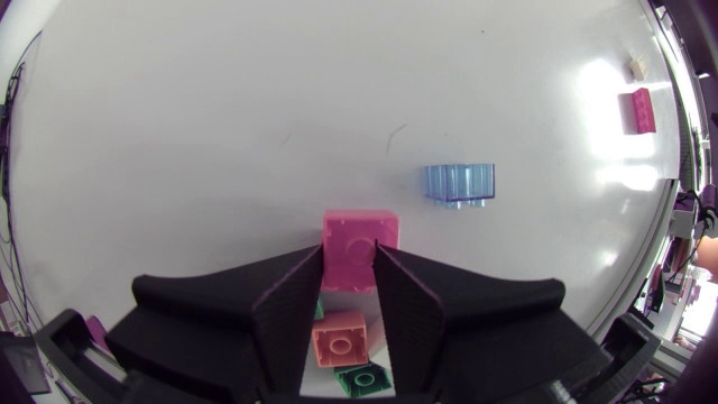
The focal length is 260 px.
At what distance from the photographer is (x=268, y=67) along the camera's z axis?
0.146m

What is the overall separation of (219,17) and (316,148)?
12.9cm

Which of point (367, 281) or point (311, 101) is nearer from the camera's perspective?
point (367, 281)

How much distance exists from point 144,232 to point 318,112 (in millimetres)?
157

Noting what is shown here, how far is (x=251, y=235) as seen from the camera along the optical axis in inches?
5.81

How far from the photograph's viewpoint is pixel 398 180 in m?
0.150

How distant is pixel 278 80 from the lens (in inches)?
5.76

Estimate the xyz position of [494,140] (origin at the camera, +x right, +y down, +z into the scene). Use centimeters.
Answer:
(10.1, -2.8, 15.3)

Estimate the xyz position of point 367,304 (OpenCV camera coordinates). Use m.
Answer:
(0.013, 0.078, 0.150)

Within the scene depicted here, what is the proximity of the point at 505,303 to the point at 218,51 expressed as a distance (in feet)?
0.651

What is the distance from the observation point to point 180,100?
144mm

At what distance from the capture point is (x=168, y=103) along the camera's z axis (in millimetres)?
143

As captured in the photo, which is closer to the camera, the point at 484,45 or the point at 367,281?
the point at 367,281

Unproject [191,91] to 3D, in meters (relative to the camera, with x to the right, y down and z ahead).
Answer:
(-0.107, -0.062, 0.144)

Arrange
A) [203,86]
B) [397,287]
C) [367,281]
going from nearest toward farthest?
[397,287] < [367,281] < [203,86]

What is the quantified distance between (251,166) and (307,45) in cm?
8.5

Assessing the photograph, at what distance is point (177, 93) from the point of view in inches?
5.65

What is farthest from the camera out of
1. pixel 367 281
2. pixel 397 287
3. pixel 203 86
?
pixel 203 86

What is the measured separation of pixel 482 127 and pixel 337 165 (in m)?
0.101

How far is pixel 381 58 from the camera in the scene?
0.488ft

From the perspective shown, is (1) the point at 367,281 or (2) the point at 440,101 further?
(2) the point at 440,101

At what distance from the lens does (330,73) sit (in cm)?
14.8

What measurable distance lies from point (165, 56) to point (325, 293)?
0.209m
